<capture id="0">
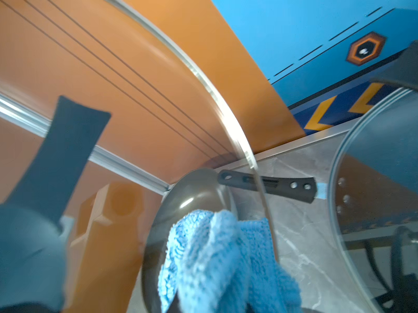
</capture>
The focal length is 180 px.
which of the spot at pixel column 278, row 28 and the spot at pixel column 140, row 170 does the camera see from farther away The spot at pixel column 140, row 170
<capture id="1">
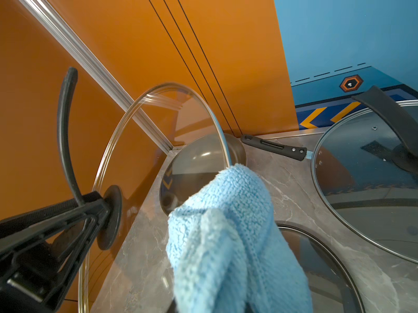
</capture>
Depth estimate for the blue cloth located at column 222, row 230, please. ~6.9 cm
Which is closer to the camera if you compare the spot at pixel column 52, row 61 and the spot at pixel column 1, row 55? The spot at pixel column 1, row 55
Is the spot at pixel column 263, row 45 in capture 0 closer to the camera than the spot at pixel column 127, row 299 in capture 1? Yes
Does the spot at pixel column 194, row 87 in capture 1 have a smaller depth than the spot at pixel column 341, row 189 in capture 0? No
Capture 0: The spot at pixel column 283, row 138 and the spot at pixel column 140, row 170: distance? ~53.4 cm
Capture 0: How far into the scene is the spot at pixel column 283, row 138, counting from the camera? ~43.8 cm
